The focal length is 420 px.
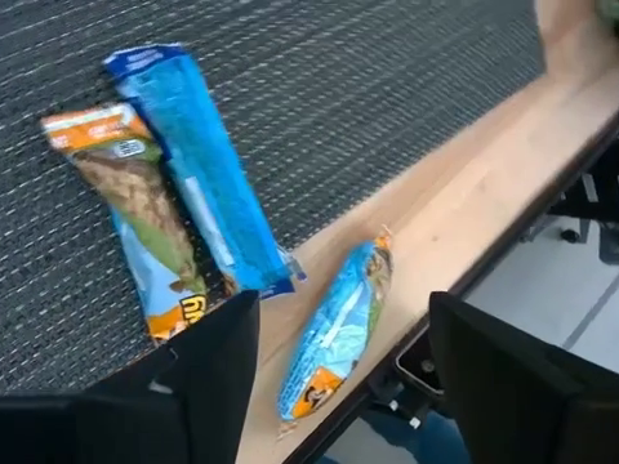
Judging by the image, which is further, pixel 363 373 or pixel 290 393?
pixel 363 373

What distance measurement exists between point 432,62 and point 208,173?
166 millimetres

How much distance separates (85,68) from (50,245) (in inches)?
2.91

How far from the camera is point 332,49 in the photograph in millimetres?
222

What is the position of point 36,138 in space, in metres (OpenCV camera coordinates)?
(-0.108, -0.037, 0.163)

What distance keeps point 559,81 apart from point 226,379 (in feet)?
1.20

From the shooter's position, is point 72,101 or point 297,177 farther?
point 297,177

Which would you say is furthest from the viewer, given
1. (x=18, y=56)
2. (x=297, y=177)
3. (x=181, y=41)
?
(x=297, y=177)

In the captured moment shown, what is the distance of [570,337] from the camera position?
77.11 inches

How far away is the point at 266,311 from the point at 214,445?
157 mm

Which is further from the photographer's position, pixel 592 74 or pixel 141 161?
pixel 592 74

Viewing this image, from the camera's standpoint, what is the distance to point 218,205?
0.604 feet

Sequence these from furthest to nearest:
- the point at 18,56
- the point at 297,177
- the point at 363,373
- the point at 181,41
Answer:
1. the point at 363,373
2. the point at 297,177
3. the point at 181,41
4. the point at 18,56

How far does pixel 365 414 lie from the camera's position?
0.897 ft

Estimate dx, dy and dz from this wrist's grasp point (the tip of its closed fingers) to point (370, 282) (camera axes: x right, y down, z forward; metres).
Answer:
(0.025, 0.009, 0.126)

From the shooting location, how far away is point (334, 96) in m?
0.23

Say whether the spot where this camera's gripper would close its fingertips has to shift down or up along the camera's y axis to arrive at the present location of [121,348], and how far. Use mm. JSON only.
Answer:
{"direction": "down", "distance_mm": 34}

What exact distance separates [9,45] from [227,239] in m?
0.11

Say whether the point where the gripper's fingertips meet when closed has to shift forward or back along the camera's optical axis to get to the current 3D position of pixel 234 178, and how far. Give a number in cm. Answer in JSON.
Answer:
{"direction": "forward", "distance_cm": 7.2}

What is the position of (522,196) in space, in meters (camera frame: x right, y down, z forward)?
(0.169, -0.028, 0.332)

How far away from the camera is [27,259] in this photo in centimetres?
16.9

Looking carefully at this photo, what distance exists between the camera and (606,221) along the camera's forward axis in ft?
1.92

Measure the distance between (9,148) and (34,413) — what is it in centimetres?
16.2

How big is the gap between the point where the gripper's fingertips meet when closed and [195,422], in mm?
55

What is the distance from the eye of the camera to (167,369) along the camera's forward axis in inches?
2.54

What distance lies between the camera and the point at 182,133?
17.3 centimetres

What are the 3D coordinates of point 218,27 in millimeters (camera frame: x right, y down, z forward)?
(-42, -94, 191)
